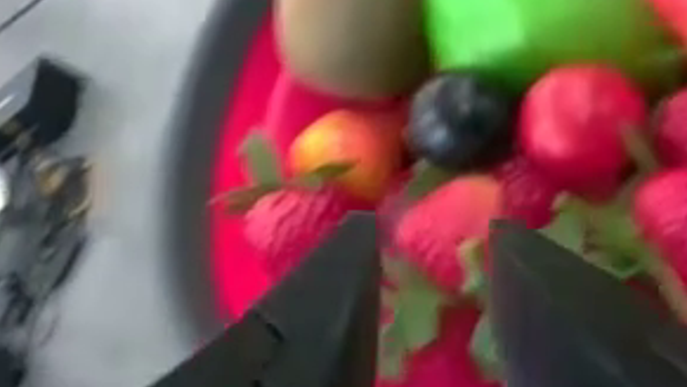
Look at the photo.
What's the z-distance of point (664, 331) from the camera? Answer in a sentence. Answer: From the look of it, point (664, 331) is 0.07 m from the camera.
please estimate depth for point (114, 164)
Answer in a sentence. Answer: The z-distance from the camera to point (114, 164) is 2.61 m.
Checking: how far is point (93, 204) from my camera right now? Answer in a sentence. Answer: Point (93, 204) is at a depth of 2.61 m.
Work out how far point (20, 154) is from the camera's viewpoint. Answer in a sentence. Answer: Seen from the camera, point (20, 154) lies at a depth of 2.92 m.
